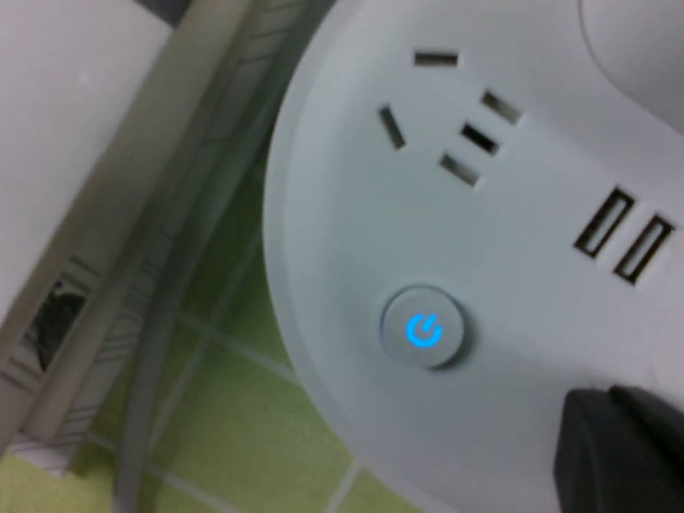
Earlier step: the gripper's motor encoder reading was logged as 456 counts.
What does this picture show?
A close-up of a rounded, pale power strip with socket slots, USB ports and a button with a glowing blue symbol, resting on a green surface with pale lines.

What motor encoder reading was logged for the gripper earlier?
The gripper's motor encoder reading was 456 counts.

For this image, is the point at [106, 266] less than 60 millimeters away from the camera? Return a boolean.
false

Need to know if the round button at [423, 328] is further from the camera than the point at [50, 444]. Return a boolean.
false

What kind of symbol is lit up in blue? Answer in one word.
Power

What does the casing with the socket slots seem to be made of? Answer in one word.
Plastic

